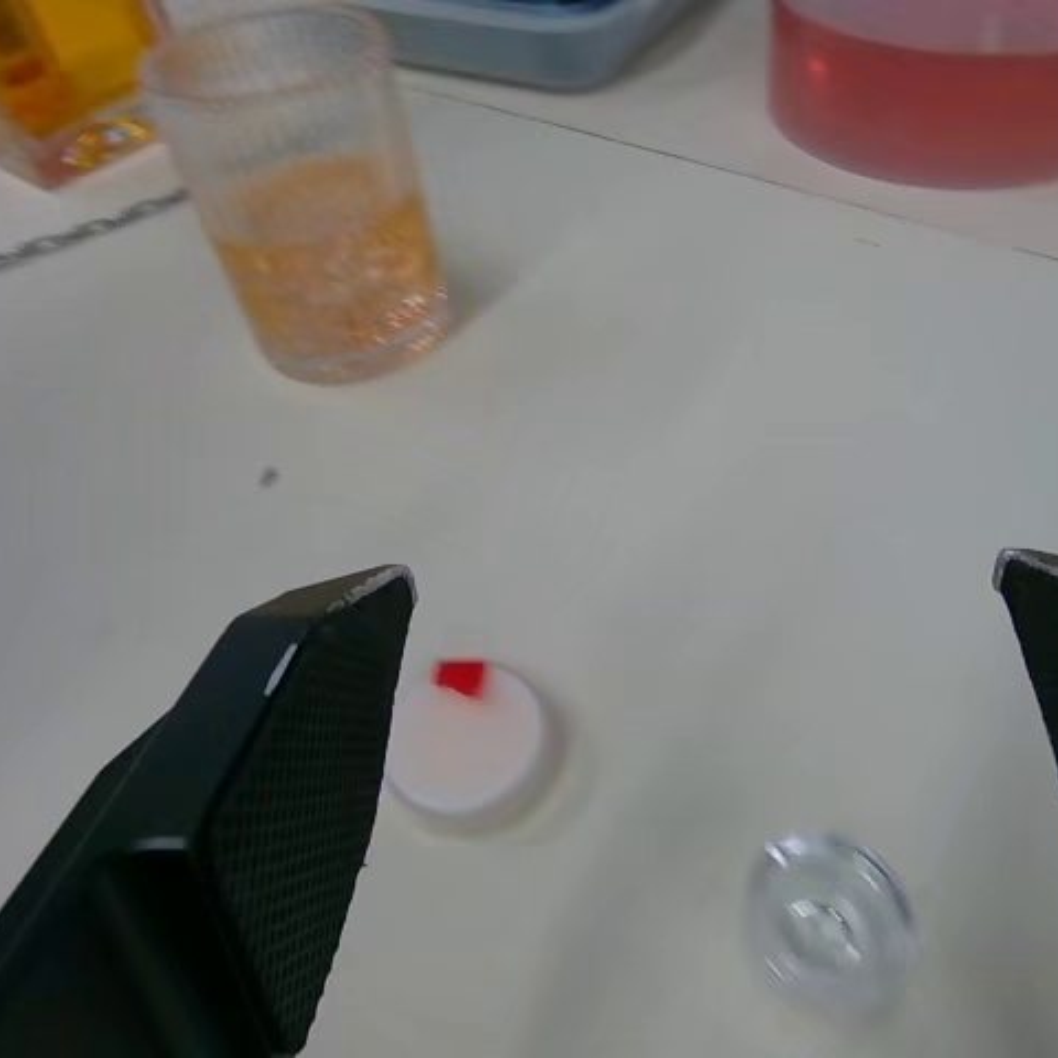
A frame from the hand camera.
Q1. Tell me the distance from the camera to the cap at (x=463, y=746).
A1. 7.3 inches

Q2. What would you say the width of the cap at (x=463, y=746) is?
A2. 1.4 inches

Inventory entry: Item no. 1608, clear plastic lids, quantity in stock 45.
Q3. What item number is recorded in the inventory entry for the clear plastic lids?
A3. The recorded item number is 1608.

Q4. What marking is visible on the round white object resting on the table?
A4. The round white object has a small red patch near its edge.

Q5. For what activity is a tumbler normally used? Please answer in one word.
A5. Drinking

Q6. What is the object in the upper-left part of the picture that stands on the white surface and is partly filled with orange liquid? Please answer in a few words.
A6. A clear drinking glass

